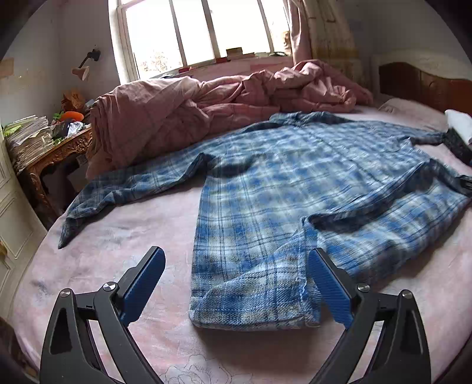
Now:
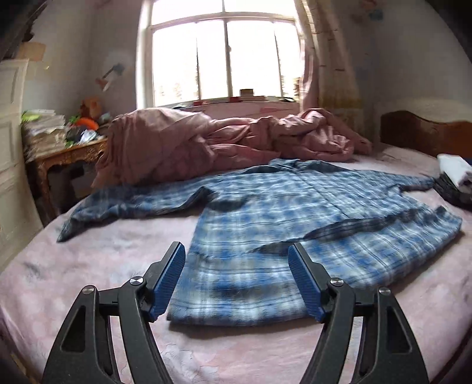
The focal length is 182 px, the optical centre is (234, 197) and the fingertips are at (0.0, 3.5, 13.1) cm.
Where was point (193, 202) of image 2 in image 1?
[193, 171]
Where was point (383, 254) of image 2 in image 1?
[413, 215]
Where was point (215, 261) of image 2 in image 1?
[229, 241]
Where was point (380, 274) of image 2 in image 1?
[415, 240]
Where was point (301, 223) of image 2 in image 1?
[318, 182]
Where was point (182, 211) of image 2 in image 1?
[182, 184]
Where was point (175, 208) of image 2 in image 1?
[174, 182]
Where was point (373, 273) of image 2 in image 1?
[407, 238]
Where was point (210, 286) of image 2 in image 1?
[228, 275]
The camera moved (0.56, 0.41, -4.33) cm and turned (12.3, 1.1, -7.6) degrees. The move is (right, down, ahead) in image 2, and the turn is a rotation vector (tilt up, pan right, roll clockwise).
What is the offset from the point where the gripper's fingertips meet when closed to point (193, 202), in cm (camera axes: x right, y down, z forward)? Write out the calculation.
Match in image 1: (193, 171)
Lens distortion: small
Corrected for the turn = (193, 171) rotated by (-12.3, -1.1, 7.6) degrees = (191, 205)
Disparity in y = 205 - 202 = 3 px, too small to triangulate
Depth by eye ≈ 38.1 cm
Right of the camera ≈ -8.8 cm
Down from the camera ≈ 1.1 cm
From the fingertips = (right, down, depth) - fingertips = (-8.8, 1.1, 38.1) - (0.0, 3.5, 13.1) = (-8.8, -2.4, 25.0) cm
Between the fingers? no
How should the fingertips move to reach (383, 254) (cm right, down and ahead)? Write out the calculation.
Match in image 1: (413, 215)
Lens distortion: too large to triangulate
Depth by eye ≈ 17.3 cm
Right of the camera ≈ 20.0 cm
Down from the camera ≈ 7.7 cm
From the fingertips = (right, down, depth) - fingertips = (20.0, 7.7, 17.3) - (0.0, 3.5, 13.1) = (20.0, 4.2, 4.2) cm
Between the fingers? no
